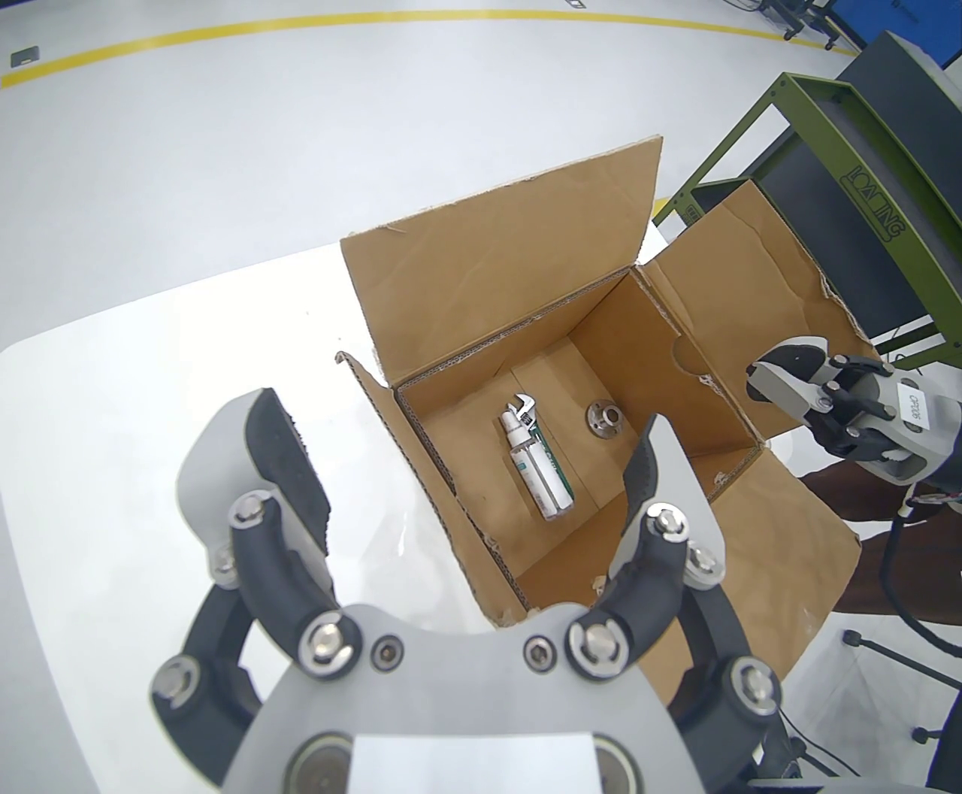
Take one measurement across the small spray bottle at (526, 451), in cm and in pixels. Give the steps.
True size: about 13.9 cm
Endpoints: (504, 411), (561, 514)
Apparent size = sqrt((561 - 504)^2 + (514 - 411)^2) = 118 px
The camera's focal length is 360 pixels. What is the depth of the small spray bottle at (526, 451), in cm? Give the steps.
Distance = focal length * true size / apparent size = 360 * 13.9 / 118 = 42.4 cm
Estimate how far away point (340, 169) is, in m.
1.294
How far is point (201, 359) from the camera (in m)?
0.413
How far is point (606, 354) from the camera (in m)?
0.488
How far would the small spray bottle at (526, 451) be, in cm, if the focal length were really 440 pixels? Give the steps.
Distance = focal length * true size / apparent size = 440 * 13.9 / 118 = 51.8 cm
